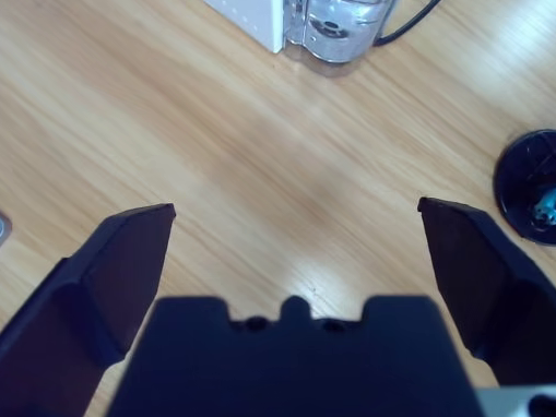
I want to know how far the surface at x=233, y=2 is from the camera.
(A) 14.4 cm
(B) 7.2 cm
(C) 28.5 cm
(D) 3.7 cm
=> (C)
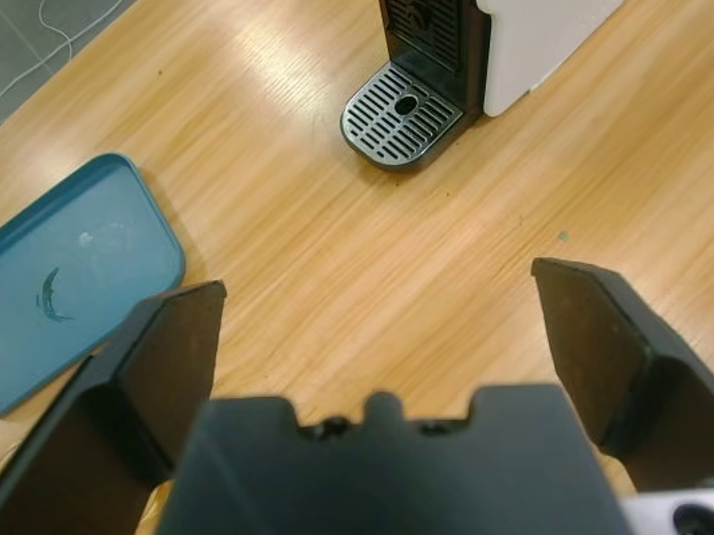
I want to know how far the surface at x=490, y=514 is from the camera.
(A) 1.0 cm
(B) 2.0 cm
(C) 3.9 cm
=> (C)
